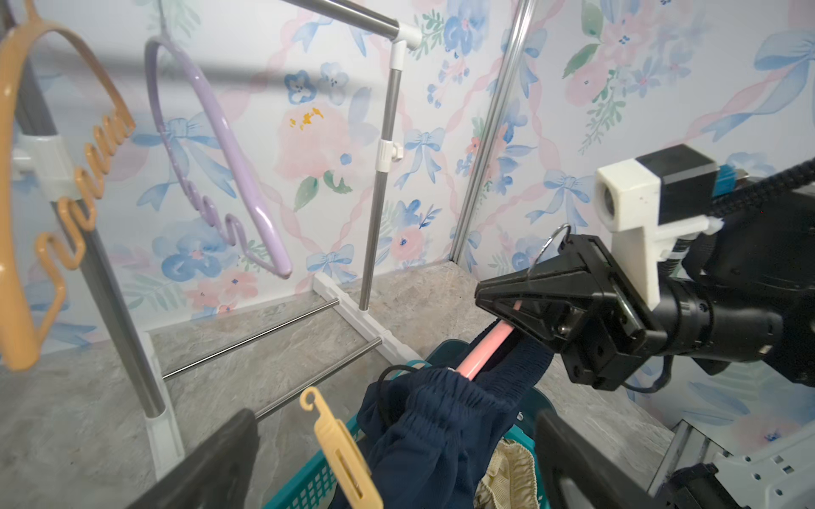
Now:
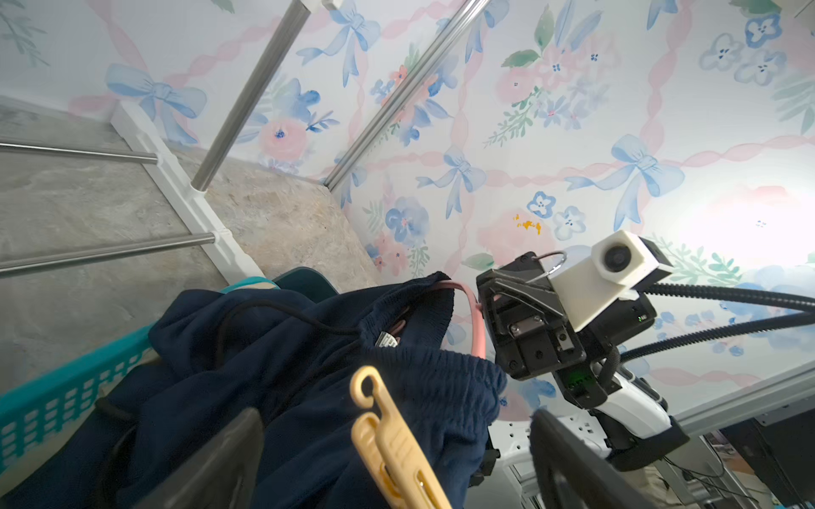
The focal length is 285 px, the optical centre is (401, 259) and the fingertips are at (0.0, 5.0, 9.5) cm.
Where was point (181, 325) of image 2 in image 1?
[370, 410]
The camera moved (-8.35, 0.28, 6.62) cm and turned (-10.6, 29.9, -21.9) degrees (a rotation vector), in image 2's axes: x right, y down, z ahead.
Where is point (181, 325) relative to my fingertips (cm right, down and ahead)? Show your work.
In image 1: (370, 410)
Lens distortion: small, but non-square pixels can throw off triangulation
Depth by eye ≈ 26.2 cm
Right of the camera ≈ -20.3 cm
Down from the camera ≈ 5.6 cm
Offset = (right, down, depth) - fingertips = (-20.3, 5.6, 26.2) - (0.0, 5.0, 9.5) = (-20.3, 0.6, 16.7) cm
If I closed now, would that point be between the fingertips? no
